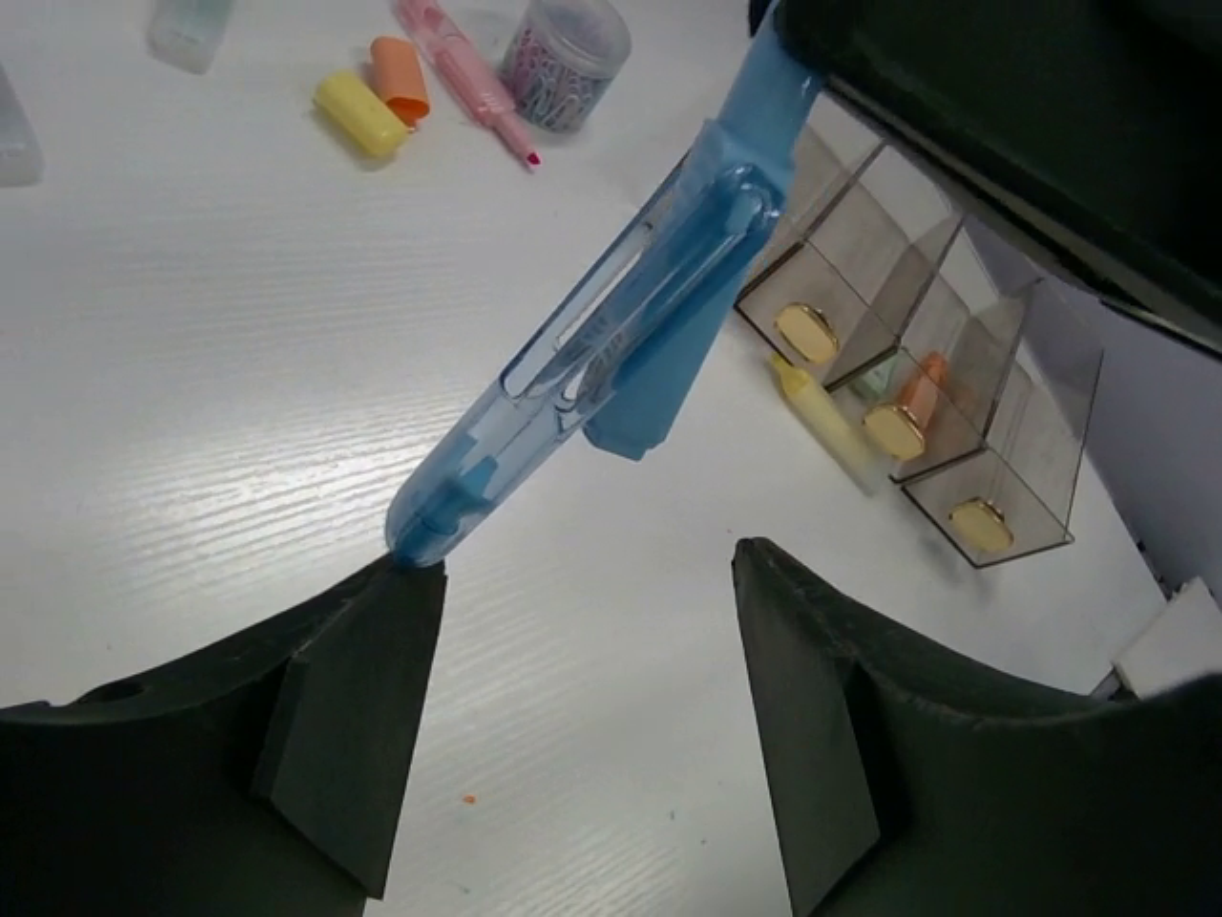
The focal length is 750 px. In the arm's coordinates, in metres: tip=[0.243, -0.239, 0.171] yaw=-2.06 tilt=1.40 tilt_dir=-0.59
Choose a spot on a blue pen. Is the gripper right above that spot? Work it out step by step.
Blue pen: at (608, 367)
Going straight down, the gripper lands at: (385, 691)
Offset right in the picture: about -0.023 m (as if seen from straight overhead; perspective puts the point's pixel right of the landing spot)
Offset up in the picture: about 0.005 m
Picture right, in the arm's axes = (cos(yaw), sin(yaw)) = (cos(-2.06), sin(-2.06)) = (-0.470, -0.883)
Picture up, in the arm's axes = (-sin(yaw), cos(yaw)) = (0.883, -0.470)
Move = offset right * picture right + offset up * picture up = -0.023 * (-0.470, -0.883) + 0.005 * (0.883, -0.470) = (0.015, 0.018) m
New position = tip + move = (0.243, -0.239) + (0.015, 0.018) = (0.258, -0.221) m
Length of the move = sqrt(0.015^2 + 0.018^2) = 0.023 m
Lined up (within 0.02 m)? 0.023 >= 0.02, so no
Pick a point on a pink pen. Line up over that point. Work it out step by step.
Pink pen: at (434, 33)
Going straight down, the gripper lands at: (385, 691)
Offset right in the picture: about -0.027 m (as if seen from straight overhead; perspective puts the point's pixel right of the landing spot)
Offset up in the picture: about 0.337 m
Picture right, in the arm's axes = (cos(yaw), sin(yaw)) = (cos(-2.06), sin(-2.06)) = (-0.470, -0.883)
Picture up, in the arm's axes = (-sin(yaw), cos(yaw)) = (0.883, -0.470)
Move = offset right * picture right + offset up * picture up = -0.027 * (-0.470, -0.883) + 0.337 * (0.883, -0.470) = (0.310, -0.135) m
New position = tip + move = (0.243, -0.239) + (0.310, -0.135) = (0.553, -0.374) m
Length of the move = sqrt(0.310^2 + (-0.135)^2) = 0.338 m
Already lined up (within 0.02 m)? 0.338 >= 0.02, so no
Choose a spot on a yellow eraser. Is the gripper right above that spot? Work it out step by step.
Yellow eraser: at (340, 94)
Going straight down, the gripper lands at: (385, 691)
Offset right in the picture: about -0.063 m
Offset up in the picture: about 0.261 m
Picture right, in the arm's axes = (cos(yaw), sin(yaw)) = (cos(-2.06), sin(-2.06)) = (-0.470, -0.883)
Picture up, in the arm's axes = (-sin(yaw), cos(yaw)) = (0.883, -0.470)
Move = offset right * picture right + offset up * picture up = -0.063 * (-0.470, -0.883) + 0.261 * (0.883, -0.470) = (0.260, -0.067) m
New position = tip + move = (0.243, -0.239) + (0.260, -0.067) = (0.503, -0.306) m
Length of the move = sqrt(0.260^2 + (-0.067)^2) = 0.268 m
Lined up (within 0.02 m)? 0.268 >= 0.02, so no
